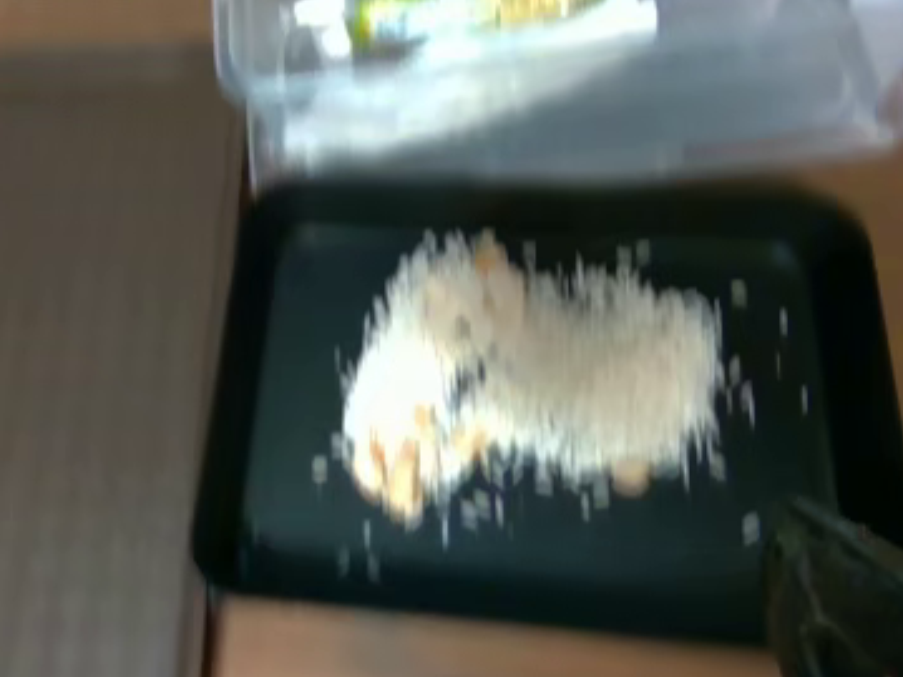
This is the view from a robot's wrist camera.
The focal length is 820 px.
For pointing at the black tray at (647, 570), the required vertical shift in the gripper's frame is down.
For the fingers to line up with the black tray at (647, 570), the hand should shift 0.122 m to the right.
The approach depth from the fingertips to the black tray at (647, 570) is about 0.180 m.
